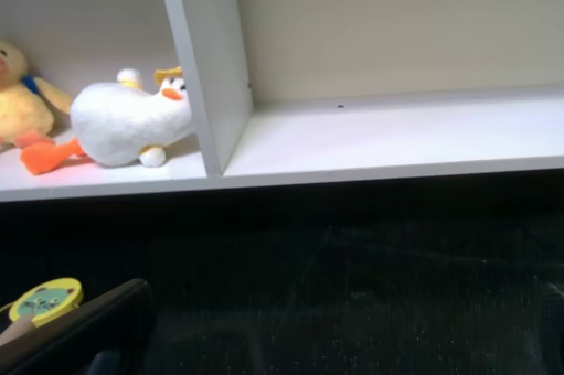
Q: If I tell someone standing where the camera is to look right of the yellow plush duck at (12, 114) to find the white plush duck at (130, 121), is that correct advice?
1: no 2: yes
A: 2
Q: Sideways bump of the yellow plush duck at (12, 114) with the gripper: trailing edge is left or right, camera view?
1: right 2: left
A: 1
Q: If a right-to-left scan line sweeps across the photo, does it pass the gripper before or after the white plush duck at (130, 121)?
1: before 2: after
A: 1
